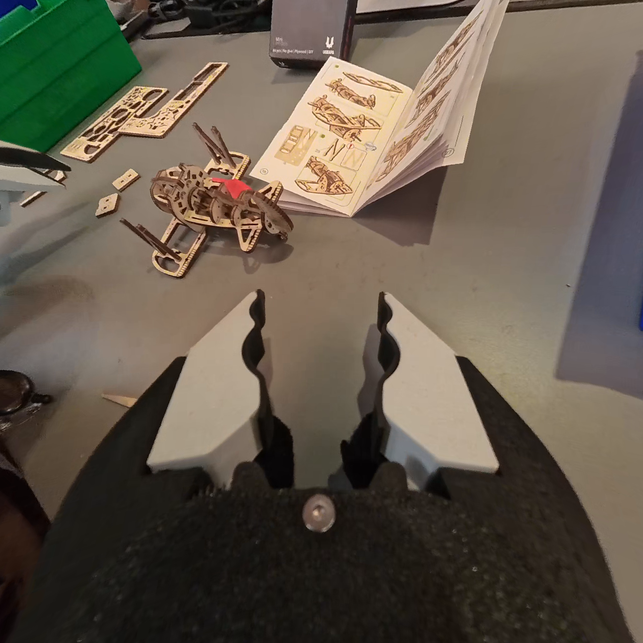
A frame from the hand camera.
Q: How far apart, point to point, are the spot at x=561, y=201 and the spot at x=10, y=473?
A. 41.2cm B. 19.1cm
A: A. 41.2cm
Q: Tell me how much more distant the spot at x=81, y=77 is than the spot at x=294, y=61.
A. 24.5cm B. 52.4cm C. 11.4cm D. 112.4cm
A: C. 11.4cm
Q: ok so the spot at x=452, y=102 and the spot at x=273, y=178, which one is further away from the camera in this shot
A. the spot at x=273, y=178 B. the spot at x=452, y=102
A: A. the spot at x=273, y=178
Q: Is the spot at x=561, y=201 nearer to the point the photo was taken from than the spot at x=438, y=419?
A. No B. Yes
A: A. No
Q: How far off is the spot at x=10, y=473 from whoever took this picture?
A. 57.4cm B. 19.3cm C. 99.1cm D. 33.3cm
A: B. 19.3cm
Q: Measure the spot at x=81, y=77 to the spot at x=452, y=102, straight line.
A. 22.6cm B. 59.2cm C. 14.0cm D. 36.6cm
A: B. 59.2cm
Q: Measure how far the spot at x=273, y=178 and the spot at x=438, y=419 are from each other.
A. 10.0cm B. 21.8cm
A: B. 21.8cm
